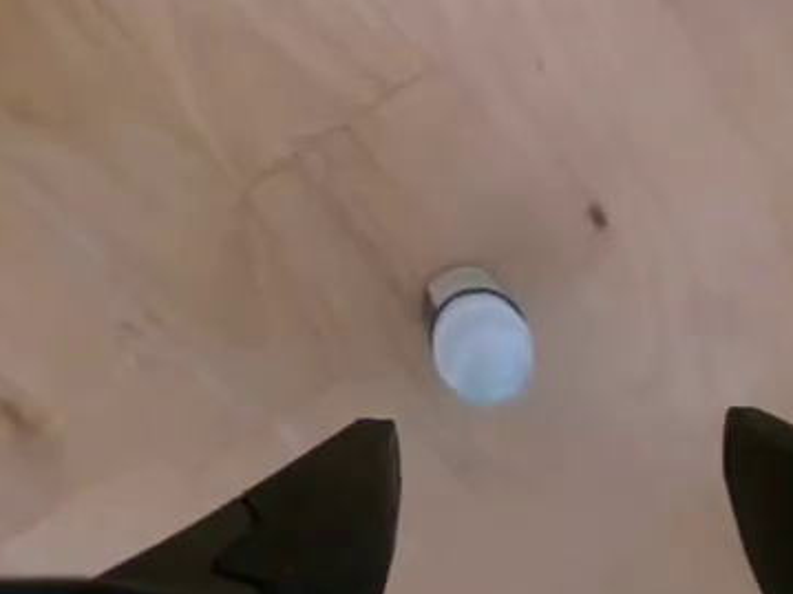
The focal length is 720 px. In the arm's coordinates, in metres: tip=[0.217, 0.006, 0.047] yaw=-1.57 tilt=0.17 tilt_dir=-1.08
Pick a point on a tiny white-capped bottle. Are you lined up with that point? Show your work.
Tiny white-capped bottle: pixel (480, 336)
Where the gripper would land: (544, 395)
Offset right in the picture ≈ -0.012 m
Offset up in the picture ≈ 0.011 m
Picture right, in the arm's axes = (cos(yaw), sin(yaw)) = (cos(-1.57), sin(-1.57)) = (0.001, -1.000)
Picture up, in the arm's axes = (-sin(yaw), cos(yaw)) = (1.000, 0.001)
Move = offset right × picture right + offset up × picture up = -0.012 × (0.001, -1.000) + 0.011 × (1.000, 0.001) = (0.011, 0.012) m
New position = tip + move = (0.217, 0.006) + (0.011, 0.012) = (0.228, 0.018) m
Length of the move = √(0.011² + 0.012²) = 0.016 m
Lined up (within 0.02 m)? 0.016 < 0.02, so yes
